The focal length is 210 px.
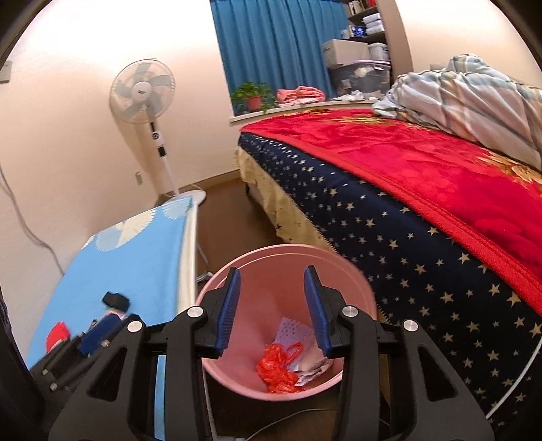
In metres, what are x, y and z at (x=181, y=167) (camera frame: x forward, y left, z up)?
(1.495, 0.704, 0.438)

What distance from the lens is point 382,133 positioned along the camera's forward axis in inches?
14.22

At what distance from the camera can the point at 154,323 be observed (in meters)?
0.246

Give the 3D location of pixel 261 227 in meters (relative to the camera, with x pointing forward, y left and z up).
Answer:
(1.069, 0.049, -0.022)

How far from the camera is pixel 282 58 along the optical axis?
175.9cm

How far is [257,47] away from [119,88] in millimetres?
1569

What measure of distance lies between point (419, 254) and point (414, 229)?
0.079 ft

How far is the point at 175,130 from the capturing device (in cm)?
134.1

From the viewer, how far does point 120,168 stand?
37.38 inches

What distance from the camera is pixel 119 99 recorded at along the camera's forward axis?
84.3 cm

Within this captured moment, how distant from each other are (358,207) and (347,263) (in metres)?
0.097

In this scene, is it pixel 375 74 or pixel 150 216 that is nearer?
pixel 150 216

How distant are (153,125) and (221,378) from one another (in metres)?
1.429

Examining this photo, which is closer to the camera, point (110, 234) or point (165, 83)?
point (110, 234)

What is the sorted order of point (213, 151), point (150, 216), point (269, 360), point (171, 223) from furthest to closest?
point (213, 151), point (150, 216), point (171, 223), point (269, 360)

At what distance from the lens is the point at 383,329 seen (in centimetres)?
6.5

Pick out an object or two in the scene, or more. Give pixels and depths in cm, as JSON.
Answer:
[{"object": "red blanket", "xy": [423, 163], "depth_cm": 21.2}, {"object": "bin", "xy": [288, 258], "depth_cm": 35.7}]

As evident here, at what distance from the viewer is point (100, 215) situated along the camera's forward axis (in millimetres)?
675
